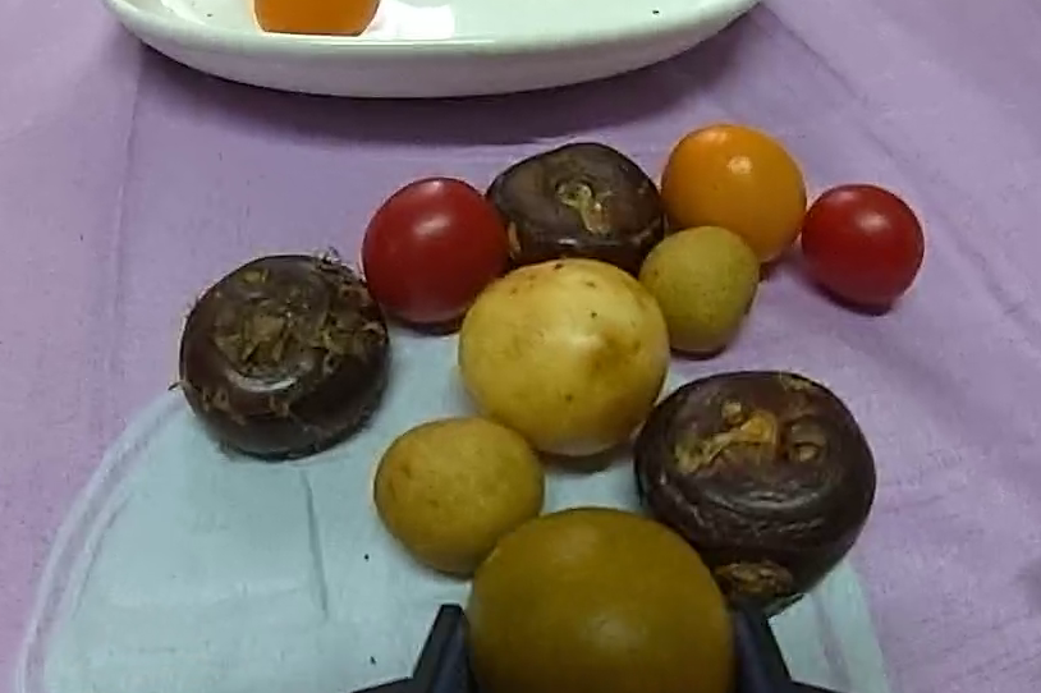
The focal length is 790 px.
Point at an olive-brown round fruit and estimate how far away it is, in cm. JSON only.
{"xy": [601, 639], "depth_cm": 9.9}
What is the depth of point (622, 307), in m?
0.14
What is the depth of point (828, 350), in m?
0.18
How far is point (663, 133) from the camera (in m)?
0.22
